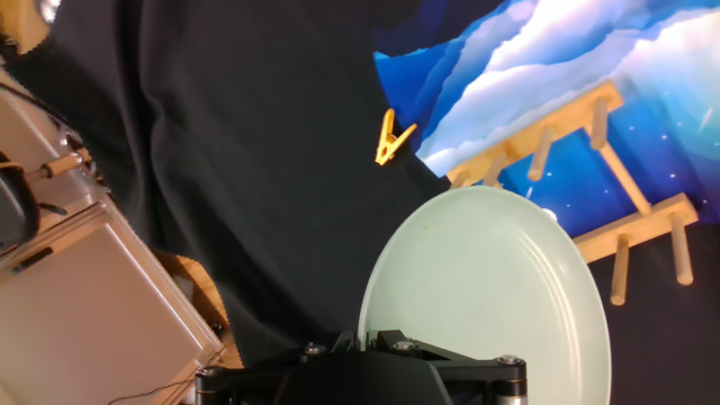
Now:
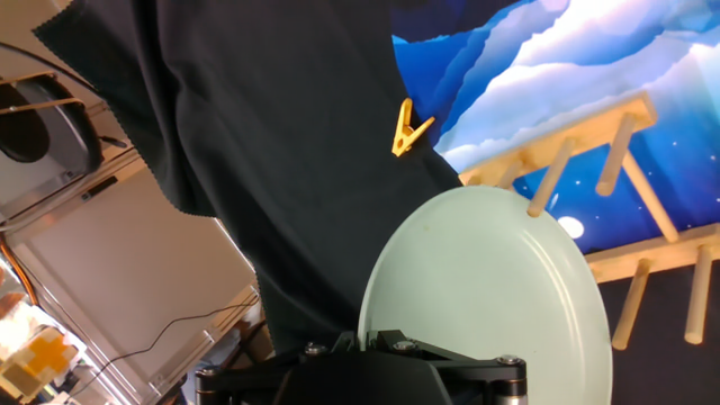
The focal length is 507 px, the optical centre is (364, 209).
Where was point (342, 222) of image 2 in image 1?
[322, 242]
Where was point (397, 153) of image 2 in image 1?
[381, 162]
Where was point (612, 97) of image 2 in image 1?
[576, 90]
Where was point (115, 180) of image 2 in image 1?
[50, 251]
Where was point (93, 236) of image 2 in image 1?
[25, 311]
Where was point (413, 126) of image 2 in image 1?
[396, 134]
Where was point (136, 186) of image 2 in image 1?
[76, 255]
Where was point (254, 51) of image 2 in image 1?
[238, 75]
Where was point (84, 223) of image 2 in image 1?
[15, 297]
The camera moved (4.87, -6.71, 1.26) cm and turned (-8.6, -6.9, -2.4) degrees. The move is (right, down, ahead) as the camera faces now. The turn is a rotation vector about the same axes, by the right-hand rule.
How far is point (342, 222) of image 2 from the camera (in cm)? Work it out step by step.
Same point in image 1: (322, 242)
Lens distortion: small
Corrected for the turn = (322, 242) rotated by (8.6, 6.9, 2.4) degrees = (383, 165)
Parallax in y = 165 - 222 = -57 px
Pixels from centre = 165 - 209 = -44 px
Depth = (focal length × move down - pixels from centre × move ahead) / parallax = (507 × (-6.71) - (-44) × 1.26) / (-57) = (-3401.97 - (-55.44)) / (-57) = -3346.53 / (-57) = 58.7 cm
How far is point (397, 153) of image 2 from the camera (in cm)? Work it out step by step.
Same point in image 1: (381, 162)
Lens distortion: small
Corrected for the turn = (381, 162) rotated by (8.6, 6.9, 2.4) degrees = (448, 85)
Parallax in y = 85 - 153 = -68 px
Pixels from centre = 85 - 209 = -124 px
Depth = (focal length × move down - pixels from centre × move ahead) / parallax = (507 × (-6.71) - (-124) × 1.26) / (-68) = (-3401.97 - (-156.24)) / (-68) = -3245.73 / (-68) = 47.7 cm
